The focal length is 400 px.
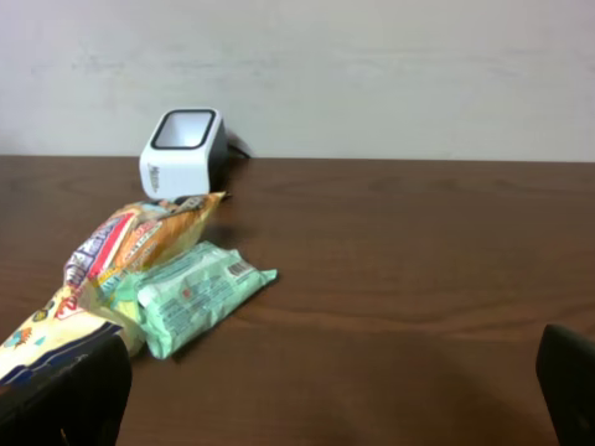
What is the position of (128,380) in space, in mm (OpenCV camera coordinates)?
(-39, 37, 96)

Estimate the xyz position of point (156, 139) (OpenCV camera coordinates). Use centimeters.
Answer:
(-17.6, -10.5, 51.7)

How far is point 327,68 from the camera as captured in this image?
0.546m

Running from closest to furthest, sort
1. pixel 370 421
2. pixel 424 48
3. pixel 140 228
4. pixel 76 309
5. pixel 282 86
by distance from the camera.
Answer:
pixel 370 421 < pixel 76 309 < pixel 140 228 < pixel 424 48 < pixel 282 86

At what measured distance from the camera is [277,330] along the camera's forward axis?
32.2 centimetres

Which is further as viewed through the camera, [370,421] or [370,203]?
[370,203]

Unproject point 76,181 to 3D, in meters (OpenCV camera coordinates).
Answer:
(-0.314, -0.059, 0.593)

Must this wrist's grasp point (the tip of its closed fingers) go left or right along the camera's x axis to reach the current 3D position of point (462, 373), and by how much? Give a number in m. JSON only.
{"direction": "right", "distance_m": 0.109}

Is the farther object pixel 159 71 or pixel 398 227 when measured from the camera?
pixel 159 71

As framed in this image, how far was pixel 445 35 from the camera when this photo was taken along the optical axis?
0.501 meters

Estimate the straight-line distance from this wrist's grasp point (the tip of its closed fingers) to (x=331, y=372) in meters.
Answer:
0.202

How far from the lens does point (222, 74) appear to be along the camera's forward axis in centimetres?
57.4

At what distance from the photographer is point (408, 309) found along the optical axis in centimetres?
32.9

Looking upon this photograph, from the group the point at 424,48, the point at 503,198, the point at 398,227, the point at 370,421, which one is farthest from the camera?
the point at 424,48

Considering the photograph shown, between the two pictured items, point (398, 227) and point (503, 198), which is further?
point (503, 198)

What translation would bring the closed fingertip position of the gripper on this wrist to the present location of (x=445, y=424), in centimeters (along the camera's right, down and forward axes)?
(8.6, 9.0, 14.8)

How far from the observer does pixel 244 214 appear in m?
0.482

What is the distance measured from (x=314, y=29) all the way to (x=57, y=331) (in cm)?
44.8

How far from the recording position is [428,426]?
0.797 feet

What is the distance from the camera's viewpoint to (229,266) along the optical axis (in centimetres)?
35.6

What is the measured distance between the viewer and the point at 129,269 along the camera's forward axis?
321 mm

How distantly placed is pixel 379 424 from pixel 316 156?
1.424 feet

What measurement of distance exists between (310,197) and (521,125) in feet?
1.045

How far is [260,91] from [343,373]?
1.400 feet

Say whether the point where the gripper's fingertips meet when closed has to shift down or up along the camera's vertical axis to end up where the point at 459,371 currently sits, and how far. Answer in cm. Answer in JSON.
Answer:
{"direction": "down", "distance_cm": 7.0}

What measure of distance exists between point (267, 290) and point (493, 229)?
0.251 metres

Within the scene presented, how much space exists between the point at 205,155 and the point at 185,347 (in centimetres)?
24.7
